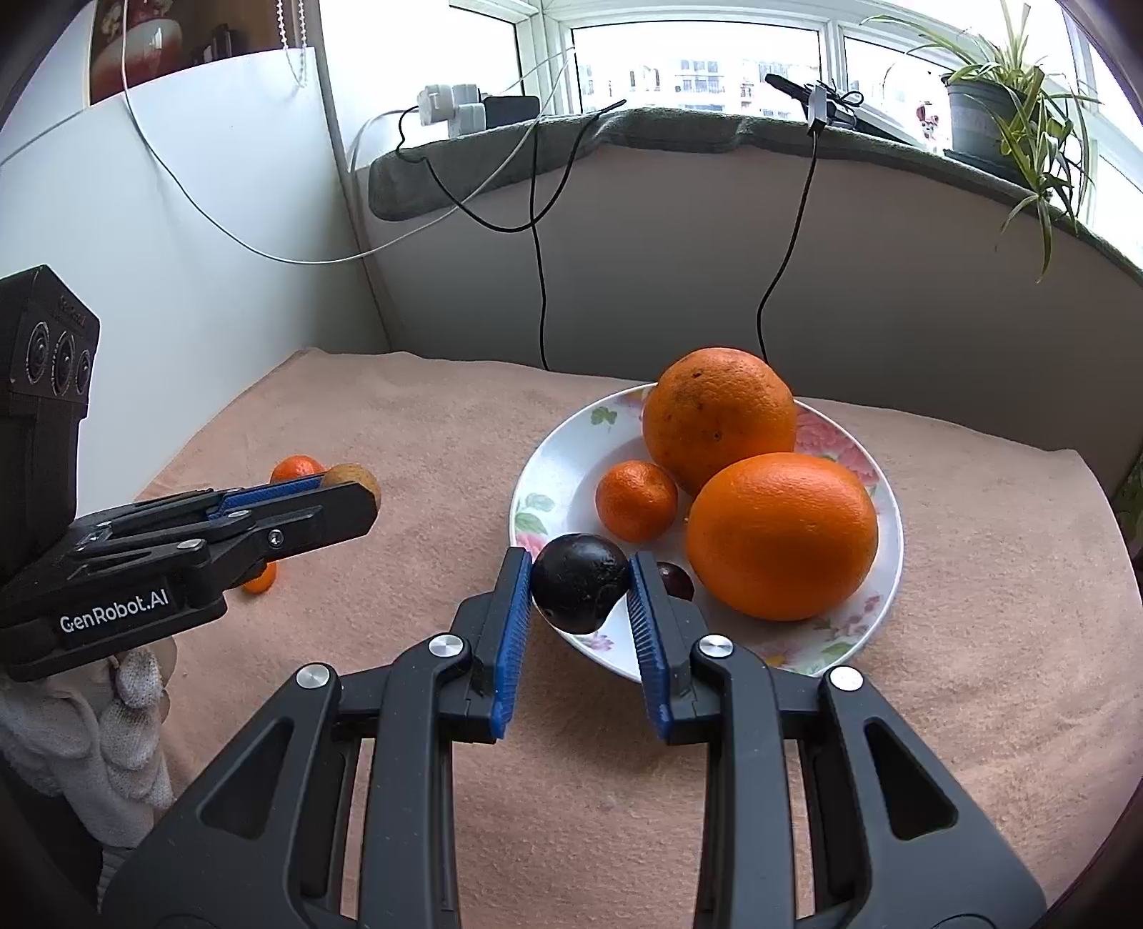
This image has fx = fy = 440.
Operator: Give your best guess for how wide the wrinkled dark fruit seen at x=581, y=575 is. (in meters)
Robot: 0.024
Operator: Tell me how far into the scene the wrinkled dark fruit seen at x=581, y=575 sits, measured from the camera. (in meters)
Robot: 0.109
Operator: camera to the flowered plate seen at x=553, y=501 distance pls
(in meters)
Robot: 0.205
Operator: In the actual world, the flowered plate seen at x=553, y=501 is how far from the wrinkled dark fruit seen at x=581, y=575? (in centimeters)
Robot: 9.6
